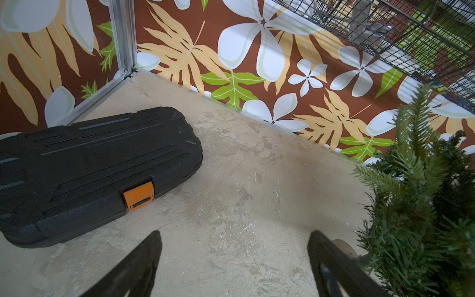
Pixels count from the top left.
Prompt: How far away along the pointing direction is the orange latch @ <139, 196> from the gripper fingertips?
(1) 4.7 inches (2) 1.4 inches (3) 2.5 inches
Response: (1)

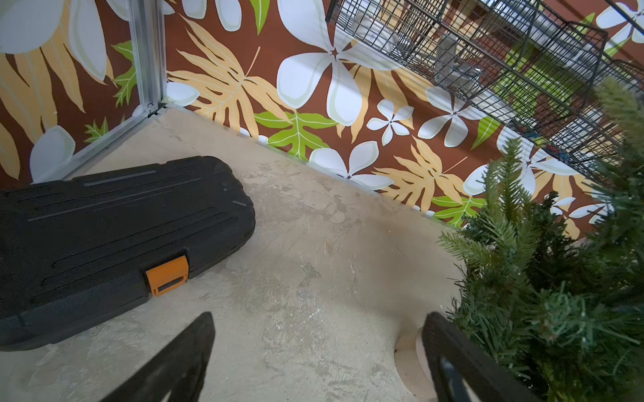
Prompt: How far away along the pointing direction is the orange latch @ <168, 275> from the gripper fingertips?
(1) 4.6 inches (2) 8.9 inches
Response: (1)

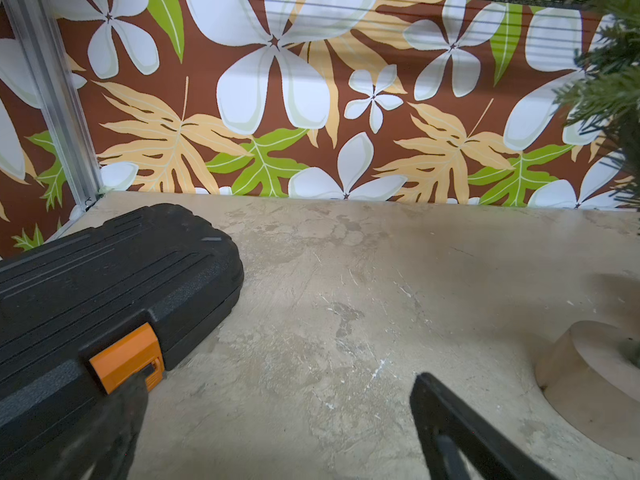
Prompt: How far away along the pointing direction is the orange latch @ <135, 352> from the gripper fingertips?
(1) 1.7 inches (2) 2.4 inches
Response: (2)

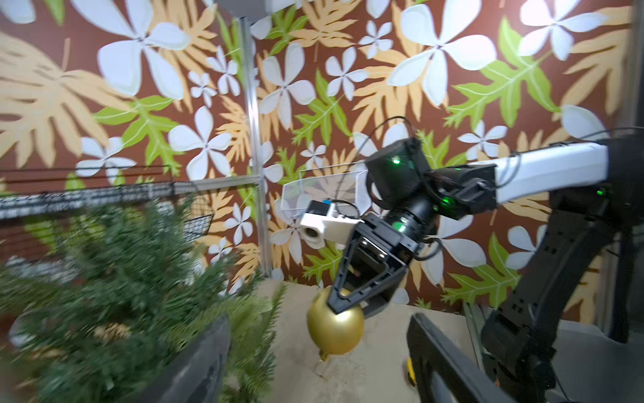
Prompt: How far away along the pointing direction is the shiny gold ornament @ <336, 332> from the gripper fingertips?
(1) 1.3 inches (2) 2.7 inches (3) 0.6 inches
Response: (2)

